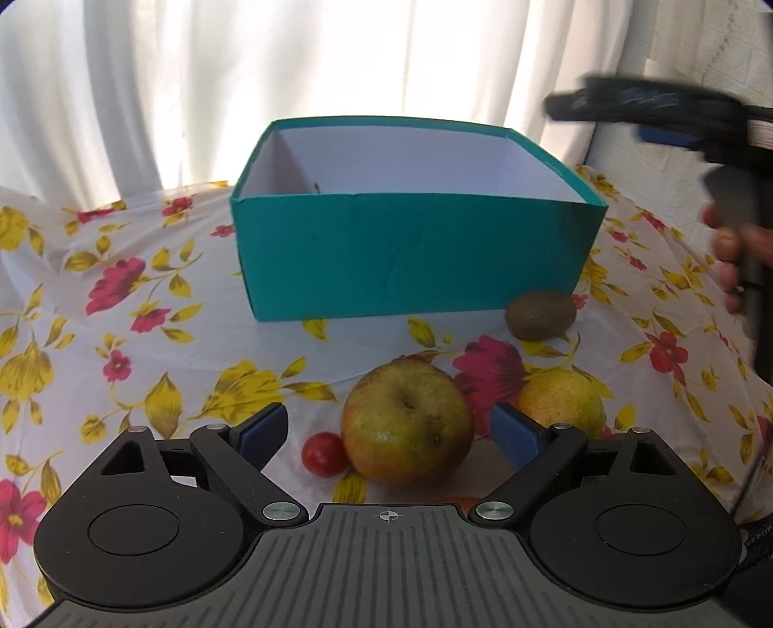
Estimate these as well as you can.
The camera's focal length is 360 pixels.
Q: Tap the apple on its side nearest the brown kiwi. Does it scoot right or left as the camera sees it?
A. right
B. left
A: B
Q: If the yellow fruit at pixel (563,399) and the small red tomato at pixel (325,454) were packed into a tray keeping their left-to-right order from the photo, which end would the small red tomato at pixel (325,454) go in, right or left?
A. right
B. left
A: B
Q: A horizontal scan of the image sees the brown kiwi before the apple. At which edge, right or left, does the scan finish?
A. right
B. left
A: B
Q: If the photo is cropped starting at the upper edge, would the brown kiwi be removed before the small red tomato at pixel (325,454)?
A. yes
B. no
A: A
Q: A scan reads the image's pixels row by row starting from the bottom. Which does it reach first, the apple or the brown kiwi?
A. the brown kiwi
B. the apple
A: B
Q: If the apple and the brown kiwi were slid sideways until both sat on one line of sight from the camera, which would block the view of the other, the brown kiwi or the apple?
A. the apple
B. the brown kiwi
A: A
